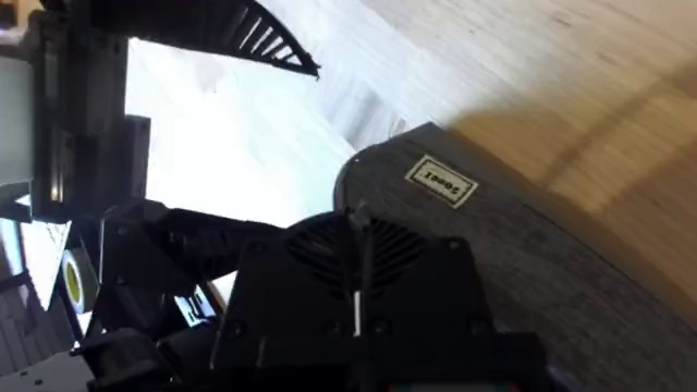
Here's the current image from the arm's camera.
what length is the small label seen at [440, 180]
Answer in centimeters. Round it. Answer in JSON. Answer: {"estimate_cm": 4}
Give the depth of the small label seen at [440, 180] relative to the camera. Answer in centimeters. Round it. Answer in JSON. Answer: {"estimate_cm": 23}
